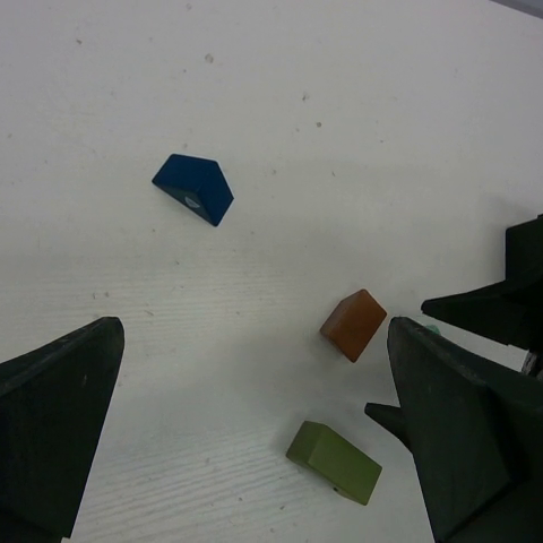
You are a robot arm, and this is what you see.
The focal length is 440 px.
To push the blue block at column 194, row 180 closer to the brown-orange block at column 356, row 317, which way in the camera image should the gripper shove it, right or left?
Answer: right
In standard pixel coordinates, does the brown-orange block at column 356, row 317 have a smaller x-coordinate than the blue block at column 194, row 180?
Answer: no
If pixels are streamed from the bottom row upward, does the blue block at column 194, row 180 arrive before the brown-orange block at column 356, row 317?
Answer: no
